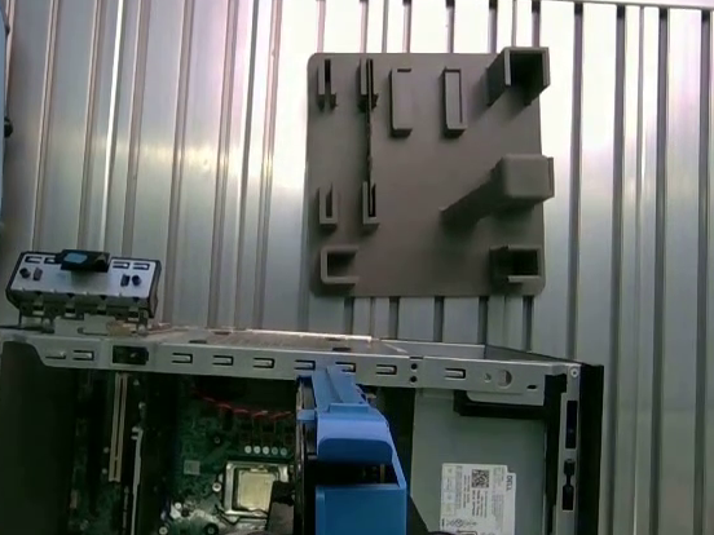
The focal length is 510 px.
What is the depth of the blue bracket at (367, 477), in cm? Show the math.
Real size ≈ 2.0 cm
Endpoints: (316, 483), (402, 474)
Apparent size = √((402 - 316)² + (483 - 474)²) = 86 px
Depth = focal length · real size / apparent size = 510 · 2.0 / 86 = 11.9 cm
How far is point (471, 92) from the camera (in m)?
0.453
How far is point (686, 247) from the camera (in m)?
0.458
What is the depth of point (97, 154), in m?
0.451
